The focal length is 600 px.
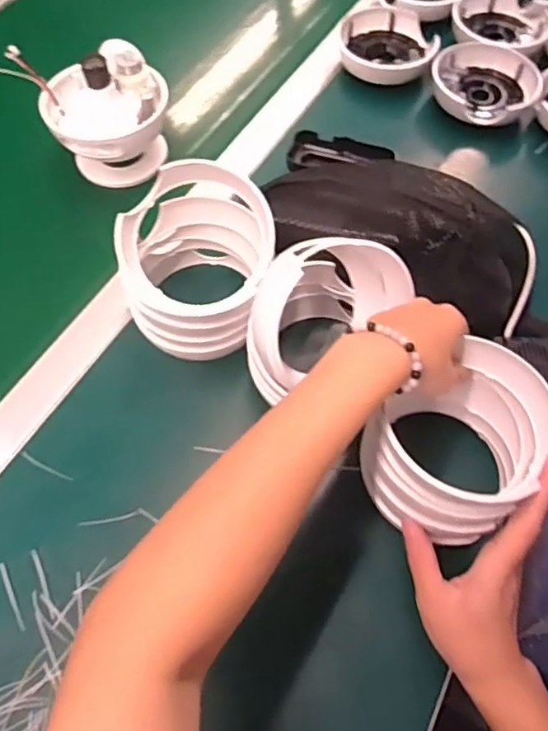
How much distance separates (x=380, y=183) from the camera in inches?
21.20

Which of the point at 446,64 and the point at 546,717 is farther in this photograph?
the point at 446,64

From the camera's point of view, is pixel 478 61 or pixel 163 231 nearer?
pixel 163 231

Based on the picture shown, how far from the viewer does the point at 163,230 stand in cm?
50.7

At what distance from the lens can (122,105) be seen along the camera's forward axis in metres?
0.58

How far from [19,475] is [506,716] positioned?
1.195 feet

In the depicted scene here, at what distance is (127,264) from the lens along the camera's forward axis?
0.46 meters

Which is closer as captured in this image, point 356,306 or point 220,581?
point 220,581

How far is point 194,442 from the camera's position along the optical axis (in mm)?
481

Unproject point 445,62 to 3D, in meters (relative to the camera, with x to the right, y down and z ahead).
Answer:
(0.196, -0.348, 0.658)

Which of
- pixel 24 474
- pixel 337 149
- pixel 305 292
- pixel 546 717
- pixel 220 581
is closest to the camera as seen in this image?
pixel 220 581

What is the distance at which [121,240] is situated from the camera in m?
0.45

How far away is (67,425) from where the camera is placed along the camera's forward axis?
49.1 centimetres

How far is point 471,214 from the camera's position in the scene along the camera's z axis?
500 millimetres

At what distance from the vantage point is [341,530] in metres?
0.45

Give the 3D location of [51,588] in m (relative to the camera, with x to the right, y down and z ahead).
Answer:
(-0.152, 0.151, 0.435)

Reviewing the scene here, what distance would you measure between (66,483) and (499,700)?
32.4 centimetres

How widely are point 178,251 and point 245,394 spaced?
0.15 m

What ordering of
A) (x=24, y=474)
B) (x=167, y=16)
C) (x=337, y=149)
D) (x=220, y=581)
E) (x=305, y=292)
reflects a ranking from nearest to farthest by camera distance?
(x=220, y=581), (x=24, y=474), (x=305, y=292), (x=337, y=149), (x=167, y=16)

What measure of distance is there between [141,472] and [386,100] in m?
0.50

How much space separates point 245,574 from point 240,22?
5.185 ft

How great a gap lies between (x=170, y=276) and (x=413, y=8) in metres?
0.47

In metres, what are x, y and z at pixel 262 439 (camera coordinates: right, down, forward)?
(-0.006, 0.038, 0.320)
